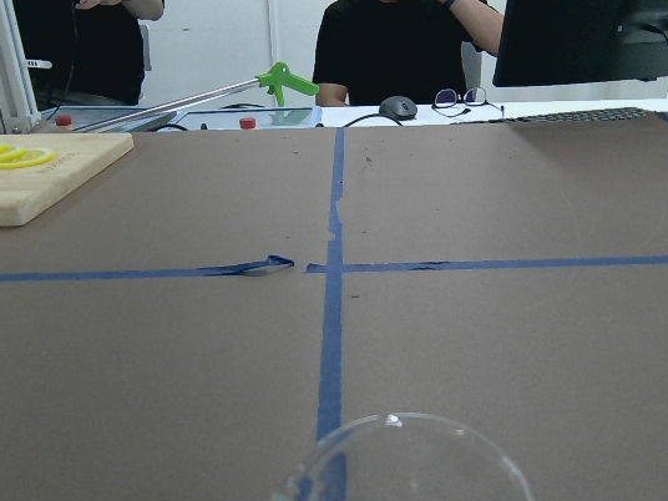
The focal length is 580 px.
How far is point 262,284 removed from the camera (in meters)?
0.349

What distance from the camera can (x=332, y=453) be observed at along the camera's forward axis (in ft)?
0.721

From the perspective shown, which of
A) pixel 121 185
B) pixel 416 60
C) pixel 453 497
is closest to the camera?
pixel 453 497

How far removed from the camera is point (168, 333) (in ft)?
0.992

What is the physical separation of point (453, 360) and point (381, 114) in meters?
1.070

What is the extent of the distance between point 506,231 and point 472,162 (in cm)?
17.7

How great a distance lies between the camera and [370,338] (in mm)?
292

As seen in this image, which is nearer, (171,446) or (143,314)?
(171,446)

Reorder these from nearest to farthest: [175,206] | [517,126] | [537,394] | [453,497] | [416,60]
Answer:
[453,497]
[537,394]
[175,206]
[517,126]
[416,60]

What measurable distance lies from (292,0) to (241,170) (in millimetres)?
2075

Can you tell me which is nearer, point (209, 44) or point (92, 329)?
point (92, 329)

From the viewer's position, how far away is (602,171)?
1.757ft

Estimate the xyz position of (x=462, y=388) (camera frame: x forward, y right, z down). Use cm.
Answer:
(25.3, 5.7, 6.1)

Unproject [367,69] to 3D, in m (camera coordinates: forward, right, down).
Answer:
(1.656, 0.095, -0.520)

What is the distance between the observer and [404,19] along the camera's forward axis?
1.607 metres

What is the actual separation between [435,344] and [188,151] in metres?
0.437

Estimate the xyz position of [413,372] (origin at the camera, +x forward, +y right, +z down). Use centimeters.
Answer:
(26.5, 3.7, 5.6)

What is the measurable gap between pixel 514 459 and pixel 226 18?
2.507 meters

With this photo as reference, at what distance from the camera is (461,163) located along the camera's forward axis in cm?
57.0

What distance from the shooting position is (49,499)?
206mm

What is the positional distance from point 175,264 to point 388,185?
8.48 inches

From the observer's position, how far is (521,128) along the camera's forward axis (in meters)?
0.692

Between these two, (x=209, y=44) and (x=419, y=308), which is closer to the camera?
(x=419, y=308)
